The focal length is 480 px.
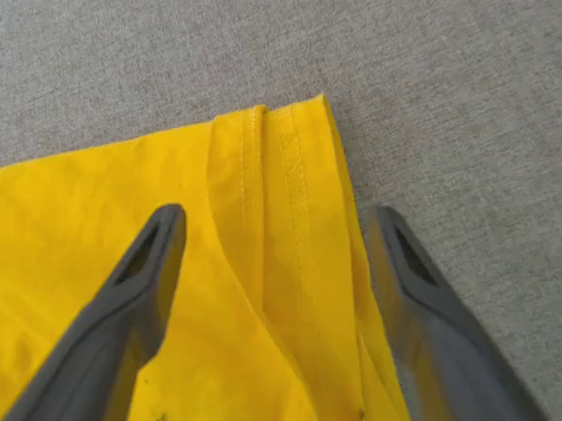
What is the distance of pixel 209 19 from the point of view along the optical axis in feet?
0.637

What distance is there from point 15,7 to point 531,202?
0.813 ft

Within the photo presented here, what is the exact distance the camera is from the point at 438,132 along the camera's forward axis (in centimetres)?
16.2

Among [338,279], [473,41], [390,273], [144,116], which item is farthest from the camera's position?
[144,116]

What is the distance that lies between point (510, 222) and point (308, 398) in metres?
0.082

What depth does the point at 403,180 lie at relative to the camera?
0.162 metres

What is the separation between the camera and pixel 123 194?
0.170m

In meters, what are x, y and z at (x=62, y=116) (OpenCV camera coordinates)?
(-0.093, -0.040, 0.199)

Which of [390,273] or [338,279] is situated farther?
[338,279]

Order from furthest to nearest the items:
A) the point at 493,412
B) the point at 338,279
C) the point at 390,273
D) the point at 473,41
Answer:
the point at 473,41, the point at 338,279, the point at 390,273, the point at 493,412

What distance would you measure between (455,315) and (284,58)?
0.427 ft

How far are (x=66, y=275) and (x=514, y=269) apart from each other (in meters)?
0.147

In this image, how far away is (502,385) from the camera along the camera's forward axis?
6.7 cm

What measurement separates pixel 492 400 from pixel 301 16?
0.157 metres

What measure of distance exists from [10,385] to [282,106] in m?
0.133

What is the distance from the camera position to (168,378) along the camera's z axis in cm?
14.5

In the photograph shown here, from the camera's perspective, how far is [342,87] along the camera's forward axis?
0.566ft

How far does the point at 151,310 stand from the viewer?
0.084 metres

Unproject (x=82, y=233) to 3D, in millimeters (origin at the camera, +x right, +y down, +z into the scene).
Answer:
(-70, 8, 169)

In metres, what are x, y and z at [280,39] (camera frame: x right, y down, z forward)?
(-0.001, -0.068, 0.183)

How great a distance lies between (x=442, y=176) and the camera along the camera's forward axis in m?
0.159

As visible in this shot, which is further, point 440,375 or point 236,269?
point 236,269

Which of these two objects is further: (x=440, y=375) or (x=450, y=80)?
(x=450, y=80)
